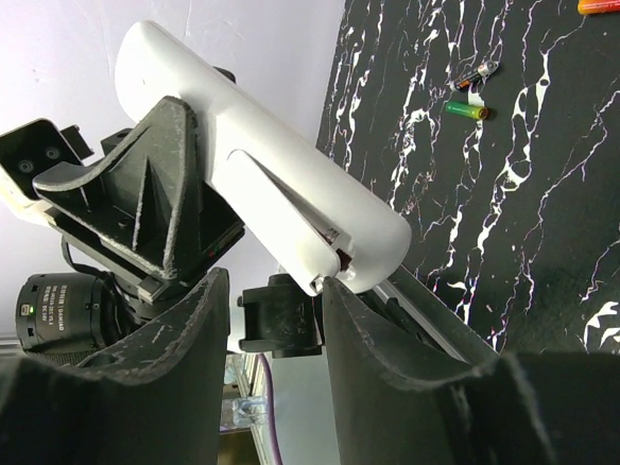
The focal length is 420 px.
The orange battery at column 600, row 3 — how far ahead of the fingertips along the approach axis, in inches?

7.4in

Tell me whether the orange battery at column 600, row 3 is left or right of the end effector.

Right

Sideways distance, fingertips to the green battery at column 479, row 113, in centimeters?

16.4cm right

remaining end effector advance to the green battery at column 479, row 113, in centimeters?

21.6cm

